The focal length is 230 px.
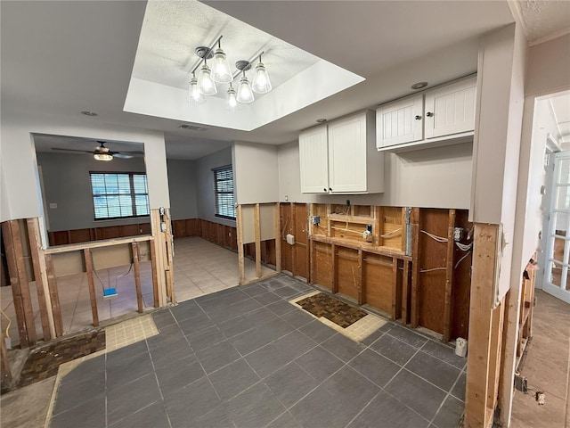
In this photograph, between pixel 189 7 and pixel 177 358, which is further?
pixel 177 358

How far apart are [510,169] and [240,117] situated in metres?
2.80

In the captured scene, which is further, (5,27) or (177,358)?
(177,358)

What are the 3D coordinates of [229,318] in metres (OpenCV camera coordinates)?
(-0.69, 1.30, 2.90)

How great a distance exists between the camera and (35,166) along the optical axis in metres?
2.51

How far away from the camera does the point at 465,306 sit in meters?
2.29

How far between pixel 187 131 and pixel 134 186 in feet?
16.0

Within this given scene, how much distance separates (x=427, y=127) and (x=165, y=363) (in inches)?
125

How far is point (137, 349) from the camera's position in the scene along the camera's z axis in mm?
2379

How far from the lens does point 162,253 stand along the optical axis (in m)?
3.24

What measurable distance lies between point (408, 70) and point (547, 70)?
2.45ft

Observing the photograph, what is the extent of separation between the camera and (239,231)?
3.99 metres

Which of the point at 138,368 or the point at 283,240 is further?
the point at 283,240

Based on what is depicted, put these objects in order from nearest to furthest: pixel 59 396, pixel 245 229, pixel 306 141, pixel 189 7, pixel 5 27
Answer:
pixel 5 27 → pixel 189 7 → pixel 59 396 → pixel 306 141 → pixel 245 229

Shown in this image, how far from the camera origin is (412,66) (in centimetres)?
164

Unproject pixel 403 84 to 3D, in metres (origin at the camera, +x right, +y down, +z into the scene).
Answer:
(0.97, -1.06, 1.91)

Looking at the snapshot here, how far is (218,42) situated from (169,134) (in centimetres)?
190

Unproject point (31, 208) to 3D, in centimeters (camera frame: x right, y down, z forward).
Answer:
(-269, -6, 248)

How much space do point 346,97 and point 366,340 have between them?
7.94 ft

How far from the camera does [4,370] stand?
1951mm

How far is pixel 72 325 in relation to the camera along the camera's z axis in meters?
2.84

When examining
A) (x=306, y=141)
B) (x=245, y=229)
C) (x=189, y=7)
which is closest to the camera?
(x=189, y=7)

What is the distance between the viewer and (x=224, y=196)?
6.32 m
